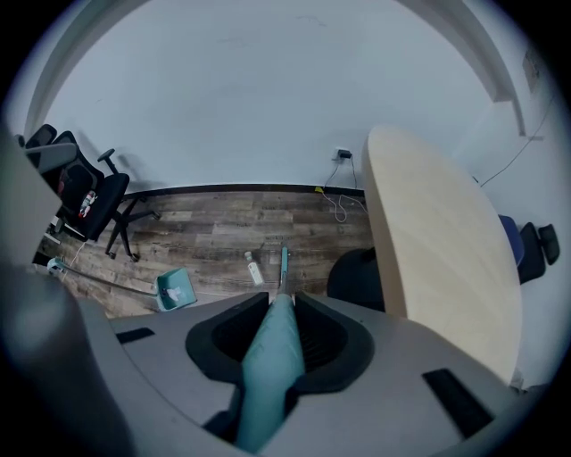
> Which is further off, the point at <188, 219> or the point at <264, 146>?
the point at <188, 219>
> Which is at less depth: the point at <304, 112> or the teal dustpan seen at <175, 289>?
the point at <304, 112>
> 530 millimeters: is the point at <262, 171> farther than that from the camera? Yes or no?
yes
